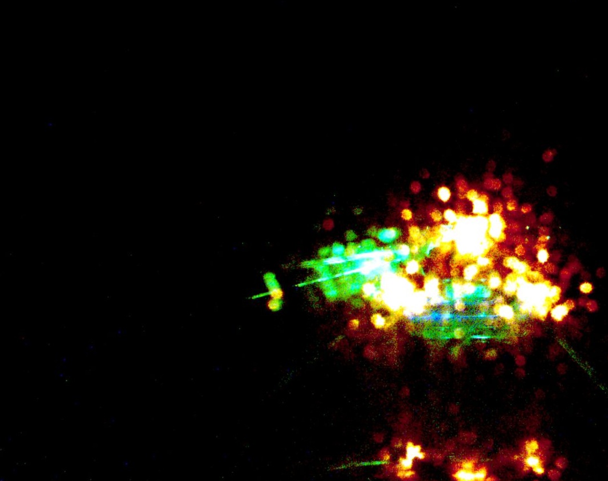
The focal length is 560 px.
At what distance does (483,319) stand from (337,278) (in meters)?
20.4

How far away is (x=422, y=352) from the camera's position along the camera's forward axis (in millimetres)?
6541

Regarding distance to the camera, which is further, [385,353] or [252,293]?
[252,293]

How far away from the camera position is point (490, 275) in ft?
20.3

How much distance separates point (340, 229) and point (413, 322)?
24448mm

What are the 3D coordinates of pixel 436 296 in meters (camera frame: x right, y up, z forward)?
(1.51, -0.65, 6.39)

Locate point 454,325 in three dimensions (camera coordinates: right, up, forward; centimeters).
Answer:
(168, -97, 623)

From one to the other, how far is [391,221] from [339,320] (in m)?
4.81

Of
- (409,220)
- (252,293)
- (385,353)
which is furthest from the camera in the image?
(252,293)

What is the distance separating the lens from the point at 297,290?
20.7 meters

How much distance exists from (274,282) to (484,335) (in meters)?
14.7

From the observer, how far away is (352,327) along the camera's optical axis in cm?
1020

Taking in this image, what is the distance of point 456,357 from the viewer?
620 centimetres

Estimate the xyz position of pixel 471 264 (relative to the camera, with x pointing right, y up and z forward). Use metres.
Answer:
(1.90, -0.29, 6.25)

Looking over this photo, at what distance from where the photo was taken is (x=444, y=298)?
6.33m

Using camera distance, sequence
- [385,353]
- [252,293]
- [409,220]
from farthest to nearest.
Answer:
[252,293] > [385,353] > [409,220]

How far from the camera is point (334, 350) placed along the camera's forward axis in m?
8.15

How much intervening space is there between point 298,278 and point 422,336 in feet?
49.0

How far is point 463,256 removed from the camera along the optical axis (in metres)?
6.29

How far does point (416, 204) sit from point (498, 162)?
1.07 meters

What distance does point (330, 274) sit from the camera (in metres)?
25.1
